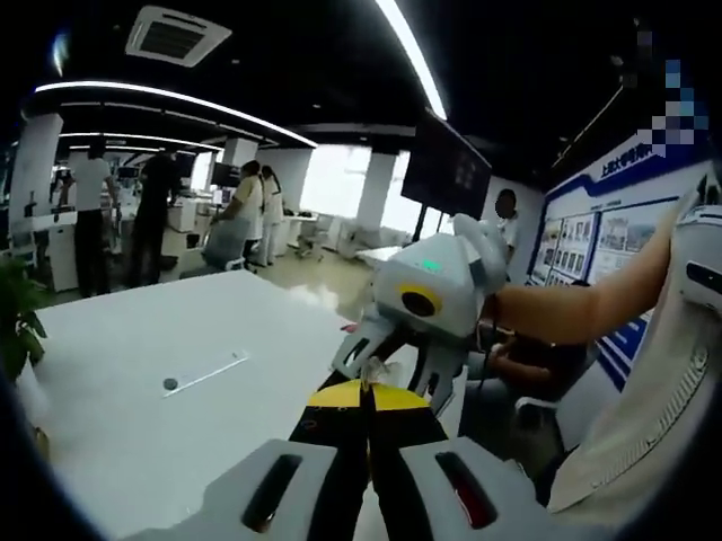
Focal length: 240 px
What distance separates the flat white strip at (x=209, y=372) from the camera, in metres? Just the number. 0.465
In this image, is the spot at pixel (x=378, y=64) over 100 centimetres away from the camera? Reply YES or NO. YES
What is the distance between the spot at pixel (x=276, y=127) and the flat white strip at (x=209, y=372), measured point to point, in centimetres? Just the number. 503.2
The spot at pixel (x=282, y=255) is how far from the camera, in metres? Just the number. 4.684
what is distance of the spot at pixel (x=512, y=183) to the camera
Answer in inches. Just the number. 154.7
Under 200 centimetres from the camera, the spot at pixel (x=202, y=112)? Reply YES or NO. NO
